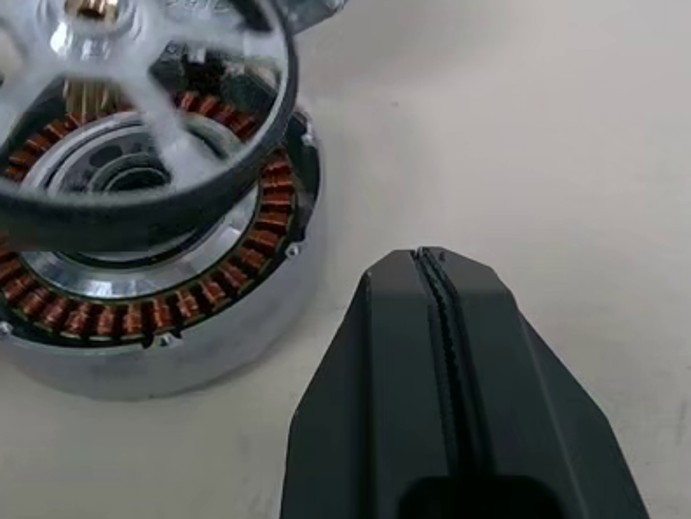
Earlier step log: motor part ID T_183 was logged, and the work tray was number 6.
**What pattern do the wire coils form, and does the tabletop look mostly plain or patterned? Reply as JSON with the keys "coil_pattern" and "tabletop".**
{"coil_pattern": "ring", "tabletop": "mostly plain"}

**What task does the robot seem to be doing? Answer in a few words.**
Assembling or disassembling a motor

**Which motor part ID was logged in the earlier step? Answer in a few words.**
T_183

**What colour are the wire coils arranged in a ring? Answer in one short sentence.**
The wire coils are copper-coloured.

**In this image, is the spoked rotor seen at (74, 65) over 0.2 m away from the camera?**
No.

